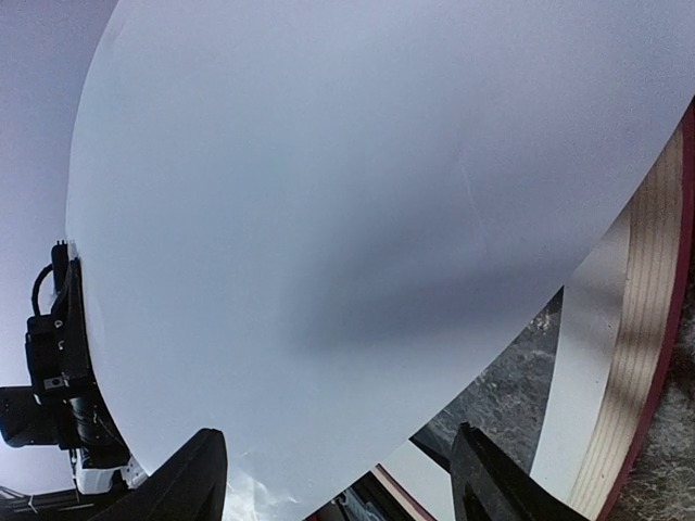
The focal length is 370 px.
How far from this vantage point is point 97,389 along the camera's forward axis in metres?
0.216

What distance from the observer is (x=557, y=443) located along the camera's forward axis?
0.399 feet

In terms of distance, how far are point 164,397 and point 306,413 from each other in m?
0.075

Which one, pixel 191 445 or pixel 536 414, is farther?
pixel 536 414

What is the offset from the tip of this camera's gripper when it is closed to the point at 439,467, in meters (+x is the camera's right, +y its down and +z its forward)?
(0.060, 0.070, 0.098)

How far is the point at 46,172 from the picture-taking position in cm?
46.8

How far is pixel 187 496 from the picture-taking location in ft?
0.227

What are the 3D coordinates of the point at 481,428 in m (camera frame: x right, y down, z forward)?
(0.074, 0.085, 0.168)

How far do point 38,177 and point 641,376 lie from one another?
71.9 centimetres

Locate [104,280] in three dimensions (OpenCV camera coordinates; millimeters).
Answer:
(-132, 11, 183)

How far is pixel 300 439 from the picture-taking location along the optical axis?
127 mm

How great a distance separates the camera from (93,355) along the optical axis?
0.193m

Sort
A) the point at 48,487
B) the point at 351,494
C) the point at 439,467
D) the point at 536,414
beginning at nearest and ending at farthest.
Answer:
1. the point at 536,414
2. the point at 439,467
3. the point at 351,494
4. the point at 48,487

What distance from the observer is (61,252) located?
26.7 cm

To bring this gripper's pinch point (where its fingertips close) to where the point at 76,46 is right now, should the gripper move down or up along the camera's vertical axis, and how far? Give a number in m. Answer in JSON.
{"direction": "up", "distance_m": 0.411}

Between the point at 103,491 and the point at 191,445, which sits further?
the point at 103,491

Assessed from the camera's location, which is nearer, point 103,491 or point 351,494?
point 351,494

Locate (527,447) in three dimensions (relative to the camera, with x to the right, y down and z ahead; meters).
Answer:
(0.086, 0.084, 0.139)

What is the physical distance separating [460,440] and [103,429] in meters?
0.311

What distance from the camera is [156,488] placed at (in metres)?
0.062

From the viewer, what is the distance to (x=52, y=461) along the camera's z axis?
20.87 inches

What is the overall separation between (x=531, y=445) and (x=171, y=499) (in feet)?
0.480

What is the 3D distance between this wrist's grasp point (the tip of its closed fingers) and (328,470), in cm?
3.6

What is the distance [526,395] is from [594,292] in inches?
2.33

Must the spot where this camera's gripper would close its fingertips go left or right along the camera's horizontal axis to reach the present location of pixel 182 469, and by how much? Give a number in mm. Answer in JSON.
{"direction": "left", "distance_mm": 35}

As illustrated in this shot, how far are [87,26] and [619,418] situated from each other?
769 millimetres

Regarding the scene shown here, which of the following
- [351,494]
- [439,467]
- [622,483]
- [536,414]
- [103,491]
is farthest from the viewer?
[103,491]
